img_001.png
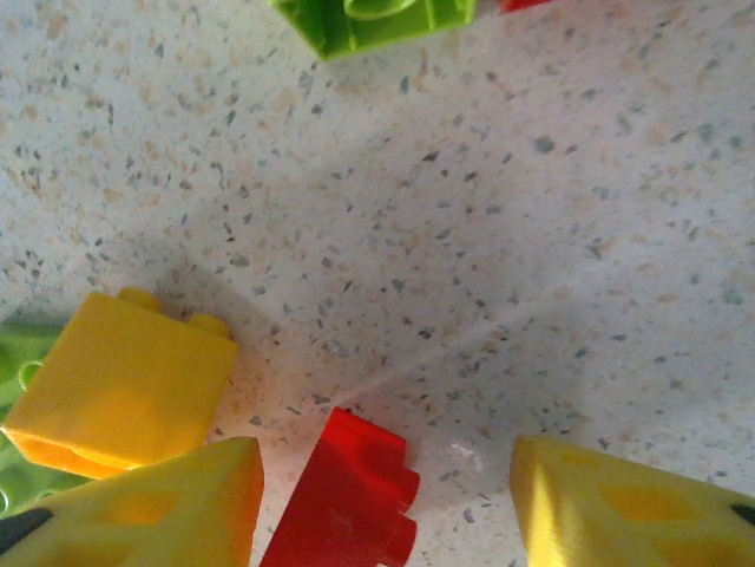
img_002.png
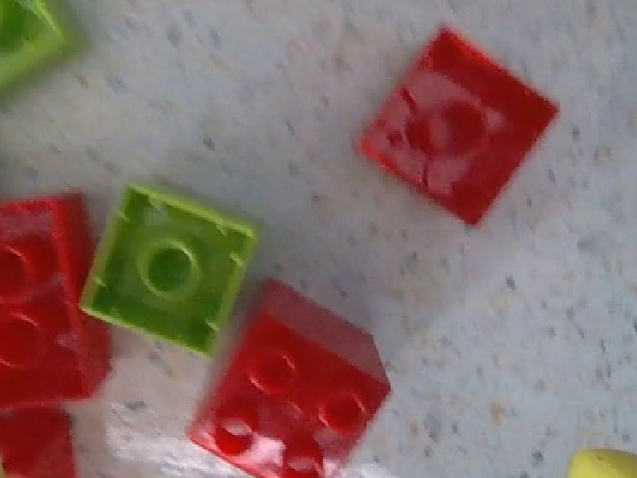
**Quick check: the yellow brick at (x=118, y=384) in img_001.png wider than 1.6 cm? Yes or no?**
Yes.

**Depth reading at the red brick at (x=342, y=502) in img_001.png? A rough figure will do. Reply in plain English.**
The depth is 8 cm.

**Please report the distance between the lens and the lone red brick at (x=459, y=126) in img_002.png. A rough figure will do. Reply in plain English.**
14 cm or so.

